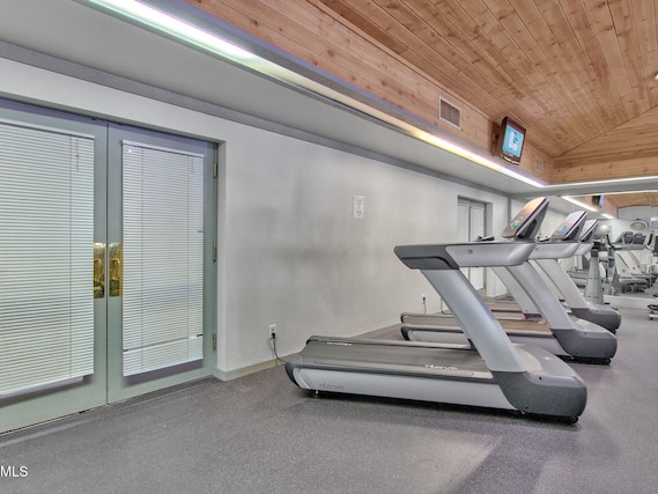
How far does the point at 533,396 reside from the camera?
2286mm

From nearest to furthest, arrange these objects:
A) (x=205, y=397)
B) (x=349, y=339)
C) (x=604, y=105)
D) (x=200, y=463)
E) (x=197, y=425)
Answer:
(x=200, y=463)
(x=197, y=425)
(x=205, y=397)
(x=349, y=339)
(x=604, y=105)

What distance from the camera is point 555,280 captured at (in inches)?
172

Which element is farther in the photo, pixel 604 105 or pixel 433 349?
pixel 604 105

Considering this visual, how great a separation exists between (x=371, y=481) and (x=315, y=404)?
0.91 meters

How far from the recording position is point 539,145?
5.54 m

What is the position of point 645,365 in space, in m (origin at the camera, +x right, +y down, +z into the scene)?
(3.02, 1.13, 3.49)

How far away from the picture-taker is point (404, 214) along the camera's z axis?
4.93 metres

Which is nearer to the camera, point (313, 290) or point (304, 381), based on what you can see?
point (304, 381)

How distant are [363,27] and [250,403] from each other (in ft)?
9.41

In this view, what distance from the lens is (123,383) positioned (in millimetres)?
2510

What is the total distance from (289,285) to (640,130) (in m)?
5.35

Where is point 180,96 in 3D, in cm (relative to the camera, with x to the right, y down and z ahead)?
(-115, -116, 267)

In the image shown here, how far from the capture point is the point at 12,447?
6.26 feet

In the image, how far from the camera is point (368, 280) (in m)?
4.40

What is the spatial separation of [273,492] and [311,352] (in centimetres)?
131

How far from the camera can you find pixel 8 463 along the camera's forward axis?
5.81 feet

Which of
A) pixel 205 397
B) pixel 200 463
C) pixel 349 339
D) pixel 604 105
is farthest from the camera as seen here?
pixel 604 105

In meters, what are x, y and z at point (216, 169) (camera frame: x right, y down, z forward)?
(-0.98, -0.68, 3.03)

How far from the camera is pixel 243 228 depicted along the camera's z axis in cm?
305

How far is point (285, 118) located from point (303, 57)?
911 mm

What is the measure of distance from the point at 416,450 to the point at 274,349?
165 cm

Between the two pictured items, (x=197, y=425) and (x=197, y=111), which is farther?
(x=197, y=111)
